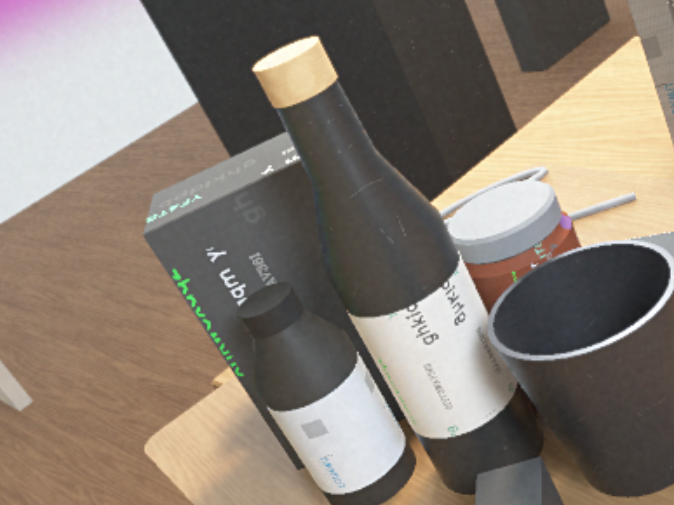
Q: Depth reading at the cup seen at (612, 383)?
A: about 378 mm
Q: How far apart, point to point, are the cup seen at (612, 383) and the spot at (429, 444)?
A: about 122 mm
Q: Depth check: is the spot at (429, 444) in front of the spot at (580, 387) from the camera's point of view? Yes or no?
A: no
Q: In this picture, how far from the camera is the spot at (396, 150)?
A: about 1877 mm
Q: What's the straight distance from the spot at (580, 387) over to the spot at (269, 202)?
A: about 201 mm
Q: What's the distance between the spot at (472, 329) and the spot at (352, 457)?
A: about 102 mm
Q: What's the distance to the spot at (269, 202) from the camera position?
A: about 508 mm
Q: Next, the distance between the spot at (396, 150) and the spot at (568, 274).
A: about 1445 mm
